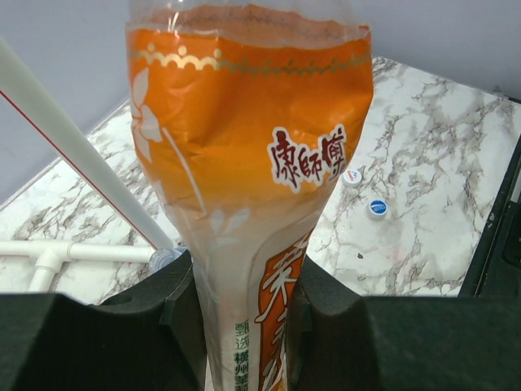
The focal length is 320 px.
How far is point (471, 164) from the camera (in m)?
0.556
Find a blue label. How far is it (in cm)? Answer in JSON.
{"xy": [378, 207], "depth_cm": 50.9}
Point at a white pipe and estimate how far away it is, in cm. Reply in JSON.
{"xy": [22, 90], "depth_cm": 20.0}
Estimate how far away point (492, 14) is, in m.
0.586
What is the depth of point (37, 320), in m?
0.036
